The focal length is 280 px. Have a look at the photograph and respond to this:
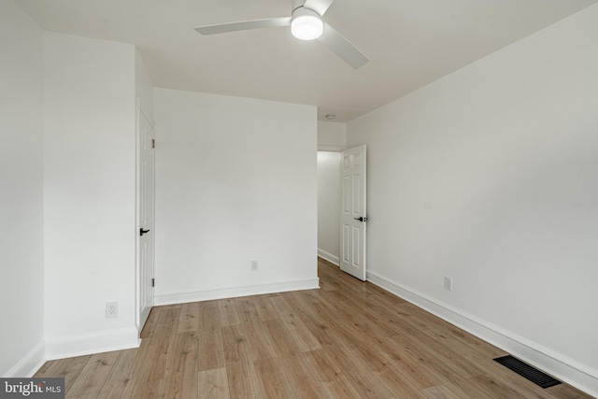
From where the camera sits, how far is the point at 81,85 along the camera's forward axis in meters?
2.29

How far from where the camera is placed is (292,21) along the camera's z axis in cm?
155

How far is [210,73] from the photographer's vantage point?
9.48 feet

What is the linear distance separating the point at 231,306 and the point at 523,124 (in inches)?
131

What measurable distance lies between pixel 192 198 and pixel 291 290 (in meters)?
1.76

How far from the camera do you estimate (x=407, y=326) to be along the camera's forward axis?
2.78 m

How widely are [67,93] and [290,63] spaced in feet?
6.12

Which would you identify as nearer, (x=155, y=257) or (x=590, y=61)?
(x=590, y=61)

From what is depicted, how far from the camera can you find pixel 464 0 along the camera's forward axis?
1.81m

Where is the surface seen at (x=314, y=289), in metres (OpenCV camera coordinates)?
(0.21, 1.23, 3.87)

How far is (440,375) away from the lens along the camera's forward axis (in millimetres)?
2033

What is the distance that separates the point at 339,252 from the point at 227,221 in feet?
7.55

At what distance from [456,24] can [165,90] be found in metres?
2.99

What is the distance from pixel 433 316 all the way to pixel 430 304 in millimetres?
135

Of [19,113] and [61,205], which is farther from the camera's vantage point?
[61,205]

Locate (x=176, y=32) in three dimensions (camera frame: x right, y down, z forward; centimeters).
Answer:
(-95, -129, 218)

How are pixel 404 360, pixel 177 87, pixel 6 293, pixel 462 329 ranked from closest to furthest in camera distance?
pixel 6 293, pixel 404 360, pixel 462 329, pixel 177 87

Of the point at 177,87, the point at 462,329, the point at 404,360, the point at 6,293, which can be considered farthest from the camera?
the point at 177,87

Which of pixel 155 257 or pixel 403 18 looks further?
pixel 155 257

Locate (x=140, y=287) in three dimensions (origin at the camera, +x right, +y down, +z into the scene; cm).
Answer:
(-145, 80, 257)

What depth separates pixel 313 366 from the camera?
2131mm

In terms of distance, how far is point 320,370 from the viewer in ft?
6.84

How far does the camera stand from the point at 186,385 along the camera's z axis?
1916mm
